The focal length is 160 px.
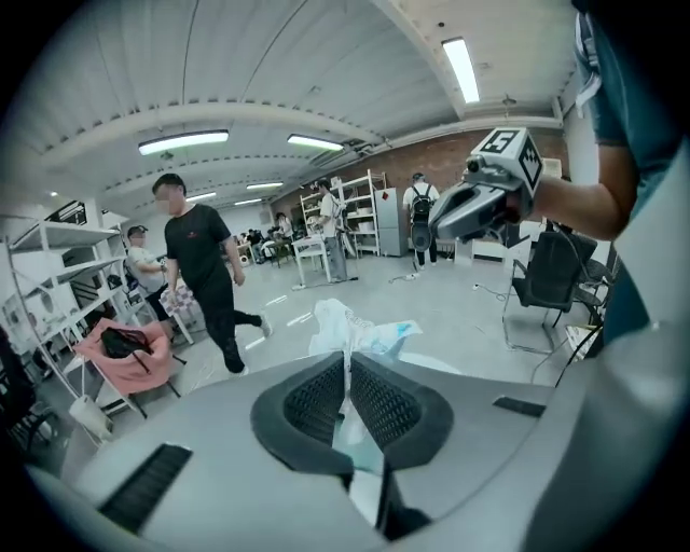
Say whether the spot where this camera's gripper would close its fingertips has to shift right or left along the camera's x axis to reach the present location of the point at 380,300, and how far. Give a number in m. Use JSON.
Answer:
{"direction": "right", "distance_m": 0.488}

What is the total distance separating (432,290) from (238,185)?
6.430m

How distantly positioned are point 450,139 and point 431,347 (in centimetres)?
398.3

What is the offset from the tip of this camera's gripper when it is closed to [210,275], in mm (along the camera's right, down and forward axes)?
(-928, -41, 831)

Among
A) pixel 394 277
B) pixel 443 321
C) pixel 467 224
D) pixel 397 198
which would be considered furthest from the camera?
pixel 397 198

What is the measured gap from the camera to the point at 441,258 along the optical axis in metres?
3.346

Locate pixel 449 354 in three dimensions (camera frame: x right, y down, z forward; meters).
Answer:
(0.906, 0.698, 1.182)

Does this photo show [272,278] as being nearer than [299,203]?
Yes

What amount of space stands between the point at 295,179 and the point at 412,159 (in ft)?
14.041

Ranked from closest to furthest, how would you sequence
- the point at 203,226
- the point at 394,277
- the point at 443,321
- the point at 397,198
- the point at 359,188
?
the point at 203,226, the point at 443,321, the point at 394,277, the point at 397,198, the point at 359,188

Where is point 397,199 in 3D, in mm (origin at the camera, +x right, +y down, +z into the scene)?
(1184, -1648, 3358)

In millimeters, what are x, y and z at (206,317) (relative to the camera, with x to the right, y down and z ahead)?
(-1002, 320, 957)

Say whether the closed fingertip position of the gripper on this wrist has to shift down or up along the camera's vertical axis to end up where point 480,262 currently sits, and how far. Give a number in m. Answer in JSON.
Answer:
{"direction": "up", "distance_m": 0.284}

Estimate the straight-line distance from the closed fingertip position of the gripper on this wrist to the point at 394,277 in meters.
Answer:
2.858

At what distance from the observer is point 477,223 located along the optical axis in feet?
0.527

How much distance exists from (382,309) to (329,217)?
5.327ft

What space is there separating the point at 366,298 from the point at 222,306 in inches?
70.23

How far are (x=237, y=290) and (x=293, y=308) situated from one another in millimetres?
2018

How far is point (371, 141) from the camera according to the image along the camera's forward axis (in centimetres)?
325.3

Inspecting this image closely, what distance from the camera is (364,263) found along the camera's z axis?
3774 mm

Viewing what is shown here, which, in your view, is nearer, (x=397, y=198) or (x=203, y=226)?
(x=203, y=226)

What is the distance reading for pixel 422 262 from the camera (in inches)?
118.58

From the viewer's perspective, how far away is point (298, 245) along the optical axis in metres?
2.868

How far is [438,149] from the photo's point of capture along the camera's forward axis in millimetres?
2760

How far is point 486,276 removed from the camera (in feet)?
7.303

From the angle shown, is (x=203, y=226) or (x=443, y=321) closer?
(x=203, y=226)

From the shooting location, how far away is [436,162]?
9.598ft
